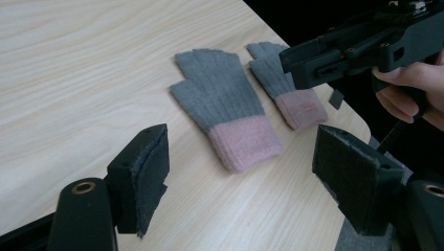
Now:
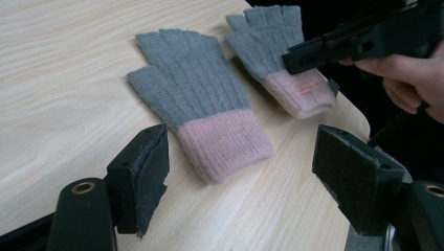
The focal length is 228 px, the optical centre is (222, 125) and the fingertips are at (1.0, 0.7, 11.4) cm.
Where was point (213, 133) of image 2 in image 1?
[236, 134]
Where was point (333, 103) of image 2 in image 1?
[326, 118]
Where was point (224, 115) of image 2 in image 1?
[244, 120]
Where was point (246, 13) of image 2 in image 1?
[261, 44]
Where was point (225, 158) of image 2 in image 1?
[246, 154]
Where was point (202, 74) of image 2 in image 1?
[227, 86]
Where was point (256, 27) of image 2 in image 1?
[269, 54]
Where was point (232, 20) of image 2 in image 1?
[253, 47]
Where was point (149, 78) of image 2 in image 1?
[186, 90]
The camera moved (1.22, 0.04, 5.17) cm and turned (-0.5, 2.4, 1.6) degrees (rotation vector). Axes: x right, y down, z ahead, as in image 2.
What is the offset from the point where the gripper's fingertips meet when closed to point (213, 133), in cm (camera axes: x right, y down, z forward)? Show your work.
Match in image 1: (236, 134)
Lens distortion: small
Corrected for the turn = (236, 134) rotated by (0.5, -2.4, -1.6) degrees = (227, 132)
Shift in x = 227 − 213 = 14 px
Pixels from centre = 227 − 222 = 5 px
Depth = (focal length × move right − pixels from centre × move ahead) / shift = (228 × 1.22 − 5 × 5.17) / 14 = (278.16 − 25.85) / 14 = 252.31 / 14 = 18.0 cm
Right of the camera = (x − centre x) × depth / focal length = (213 − 222) × 18.0 / 228 = -0.7 cm
Down from the camera = (y − centre y) × depth / focal length = (133 − 125) × 18.0 / 228 = 0.6 cm
Offset = (right, down, depth) − fingertips = (-0.7, 0.6, 18.0) − (1.0, 0.7, 11.4) = (-1.7, -0.1, 6.6) cm
Between the fingers? no
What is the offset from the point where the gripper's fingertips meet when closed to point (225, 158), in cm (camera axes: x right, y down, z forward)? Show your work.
Match in image 1: (246, 154)
Lens distortion: small
Corrected for the turn = (246, 154) rotated by (0.5, -2.4, -1.6) degrees = (237, 151)
Shift in x = 237 − 225 = 12 px
Pixels from centre = 237 − 222 = 15 px
Depth = (focal length × move right − pixels from centre × move ahead) / shift = (228 × 1.22 − 15 × 5.17) / 12 = (278.16 − 77.55) / 12 = 200.61 / 12 = 16.7 cm
Right of the camera = (x − centre x) × depth / focal length = (225 − 222) × 16.7 / 228 = 0.2 cm
Down from the camera = (y − centre y) × depth / focal length = (158 − 125) × 16.7 / 228 = 2.4 cm
Offset = (right, down, depth) − fingertips = (0.2, 2.4, 16.7) − (1.0, 0.7, 11.4) = (-0.8, 1.7, 5.3) cm
Between the fingers? no
